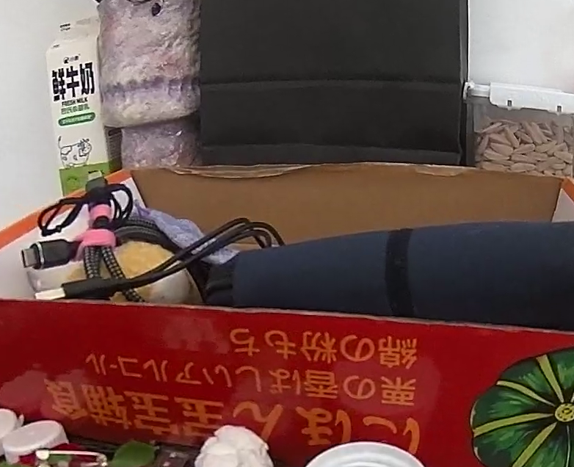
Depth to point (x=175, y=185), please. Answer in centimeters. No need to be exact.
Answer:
The estimated depth of point (x=175, y=185) from the camera is 42 centimetres.
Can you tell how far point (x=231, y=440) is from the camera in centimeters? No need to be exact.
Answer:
Seen from the camera, point (x=231, y=440) lies at a depth of 18 centimetres.
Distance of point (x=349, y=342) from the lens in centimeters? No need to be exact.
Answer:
The distance from the camera to point (x=349, y=342) is 16 centimetres.
